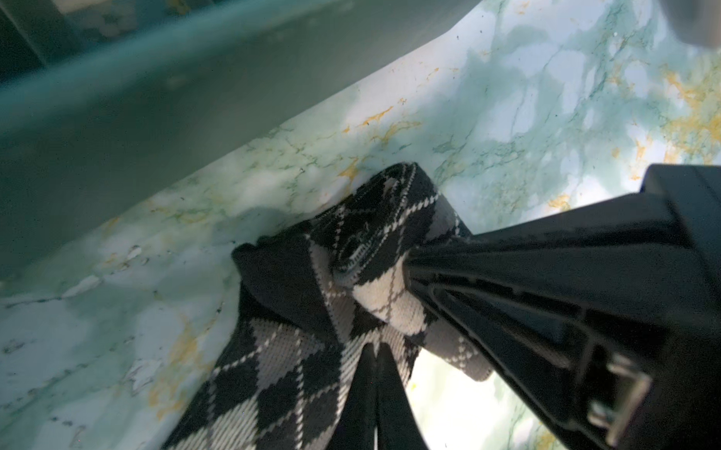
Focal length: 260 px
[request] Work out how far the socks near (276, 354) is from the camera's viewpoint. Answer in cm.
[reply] 10.5 centimeters
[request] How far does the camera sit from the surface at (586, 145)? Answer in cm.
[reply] 17.1 centimeters
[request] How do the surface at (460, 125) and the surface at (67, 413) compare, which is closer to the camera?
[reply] The surface at (67, 413)
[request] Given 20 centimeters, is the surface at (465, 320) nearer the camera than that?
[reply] Yes
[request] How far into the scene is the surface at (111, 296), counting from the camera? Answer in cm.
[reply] 9.9 centimeters
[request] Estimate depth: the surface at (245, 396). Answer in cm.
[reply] 10.4 centimeters
